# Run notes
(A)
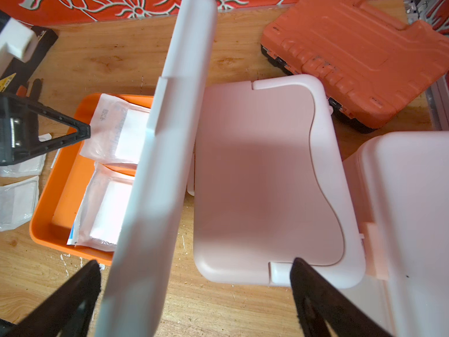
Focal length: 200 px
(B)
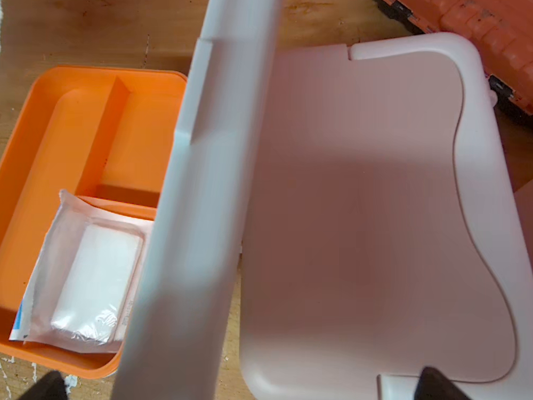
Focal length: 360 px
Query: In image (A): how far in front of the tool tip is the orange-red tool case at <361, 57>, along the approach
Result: 309 millimeters forward.
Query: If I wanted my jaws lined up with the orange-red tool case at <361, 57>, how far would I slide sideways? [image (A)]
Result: 277 millimeters right, roughly.
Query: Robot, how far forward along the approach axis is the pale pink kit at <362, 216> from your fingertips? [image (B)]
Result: 114 millimeters from the fingertips.
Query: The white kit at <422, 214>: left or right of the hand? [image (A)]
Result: I'm going with right.
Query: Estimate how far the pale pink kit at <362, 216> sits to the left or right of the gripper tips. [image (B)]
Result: Just about 66 millimeters right.
